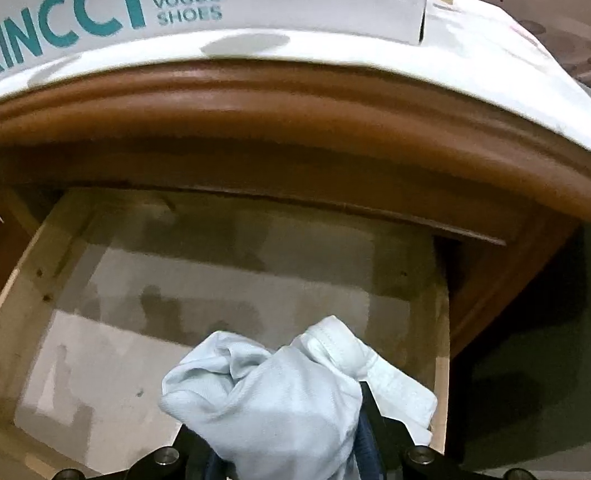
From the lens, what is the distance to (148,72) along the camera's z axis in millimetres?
102

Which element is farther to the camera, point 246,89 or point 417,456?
point 246,89

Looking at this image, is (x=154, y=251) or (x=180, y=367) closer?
(x=180, y=367)

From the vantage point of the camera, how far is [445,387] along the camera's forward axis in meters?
0.18

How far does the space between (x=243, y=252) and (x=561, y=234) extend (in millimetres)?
264

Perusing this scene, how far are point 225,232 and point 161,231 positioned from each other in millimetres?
71

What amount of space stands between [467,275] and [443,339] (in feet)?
0.15

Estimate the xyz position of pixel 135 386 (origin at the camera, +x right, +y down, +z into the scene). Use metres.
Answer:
(-0.133, 0.116, 0.242)

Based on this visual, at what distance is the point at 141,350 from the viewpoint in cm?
26.2

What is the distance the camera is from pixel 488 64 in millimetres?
112

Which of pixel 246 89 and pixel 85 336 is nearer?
pixel 246 89

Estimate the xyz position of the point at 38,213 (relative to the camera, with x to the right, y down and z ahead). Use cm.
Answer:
(-25.7, -4.0, 27.8)

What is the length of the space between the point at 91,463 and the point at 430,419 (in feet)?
0.85

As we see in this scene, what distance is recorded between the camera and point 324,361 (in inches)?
4.24

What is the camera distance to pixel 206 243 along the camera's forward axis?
33.3 cm

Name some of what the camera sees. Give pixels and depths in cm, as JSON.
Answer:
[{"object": "pulled-out wooden drawer", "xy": [12, 303], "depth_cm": 23.1}]

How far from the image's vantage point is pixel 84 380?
0.24 m

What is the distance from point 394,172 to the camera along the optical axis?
0.470 feet
